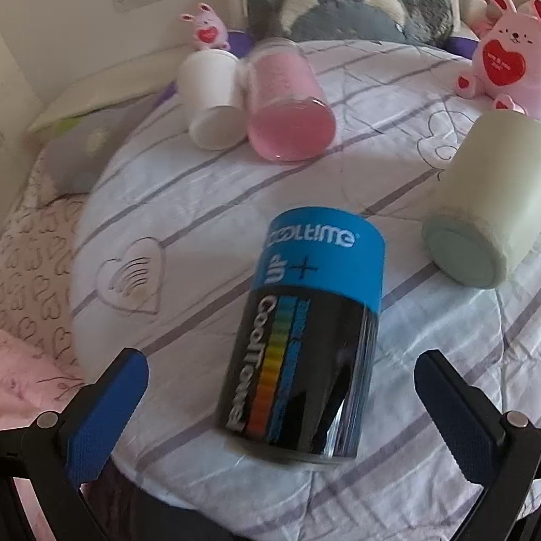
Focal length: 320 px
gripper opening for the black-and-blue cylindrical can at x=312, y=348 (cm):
5.8
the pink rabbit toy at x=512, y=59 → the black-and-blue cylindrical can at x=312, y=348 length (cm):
34.5
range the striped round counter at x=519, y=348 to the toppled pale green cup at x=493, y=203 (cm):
8.8
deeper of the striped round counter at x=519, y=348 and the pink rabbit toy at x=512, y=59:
pink rabbit toy
